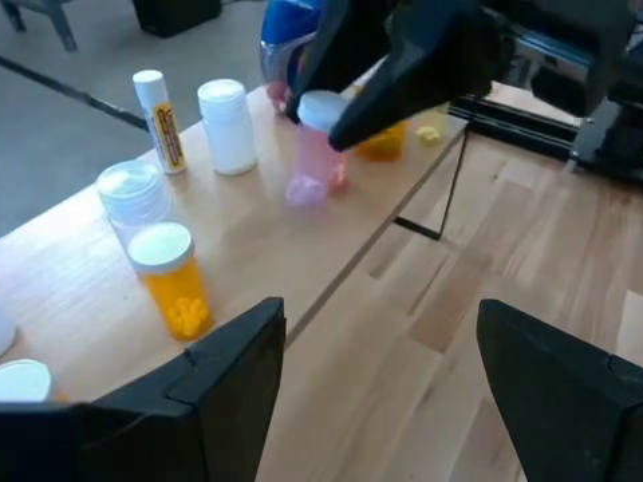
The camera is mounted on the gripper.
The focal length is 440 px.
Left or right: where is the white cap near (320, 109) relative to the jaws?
Left
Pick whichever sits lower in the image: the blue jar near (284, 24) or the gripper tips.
The gripper tips
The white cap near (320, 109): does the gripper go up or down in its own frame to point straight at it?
Up
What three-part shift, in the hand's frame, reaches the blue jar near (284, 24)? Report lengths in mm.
Left by 62 mm; up by 101 mm; forward by 272 mm
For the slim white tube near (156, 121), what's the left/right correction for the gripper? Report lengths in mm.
Left by 143 mm
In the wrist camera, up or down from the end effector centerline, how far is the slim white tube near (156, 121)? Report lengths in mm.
Up by 34 mm
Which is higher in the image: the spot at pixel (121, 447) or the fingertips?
The fingertips
